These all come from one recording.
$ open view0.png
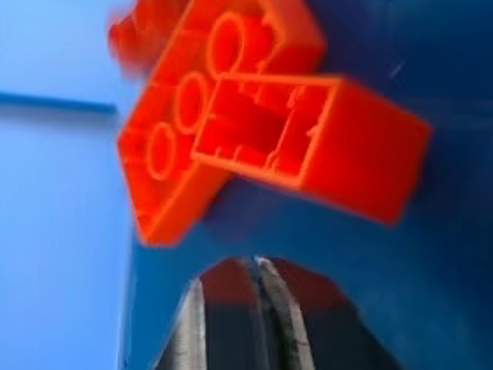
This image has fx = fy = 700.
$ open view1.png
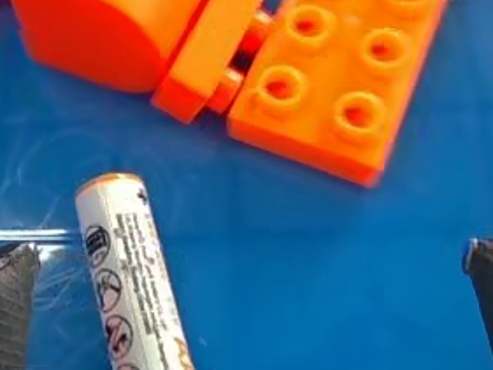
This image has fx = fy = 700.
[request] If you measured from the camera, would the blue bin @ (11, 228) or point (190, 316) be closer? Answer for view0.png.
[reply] Comparing the blue bin @ (11, 228) with point (190, 316), the nearer to the camera is point (190, 316).
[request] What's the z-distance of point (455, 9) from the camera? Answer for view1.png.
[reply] The camera's distance to point (455, 9) comes out to 0.165 m.
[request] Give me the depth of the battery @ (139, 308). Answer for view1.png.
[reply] The range from the camera to the battery @ (139, 308) is 0.121 m.
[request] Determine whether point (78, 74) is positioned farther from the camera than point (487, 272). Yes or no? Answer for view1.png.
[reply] yes
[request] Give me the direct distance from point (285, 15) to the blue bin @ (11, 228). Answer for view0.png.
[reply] The real-world distance between point (285, 15) and the blue bin @ (11, 228) is approximately 0.103 m.
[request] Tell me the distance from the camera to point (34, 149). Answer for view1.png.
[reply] The estimated depth of point (34, 149) from the camera is 0.143 m.
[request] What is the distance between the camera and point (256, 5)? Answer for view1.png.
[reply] The depth of point (256, 5) is 0.147 m.
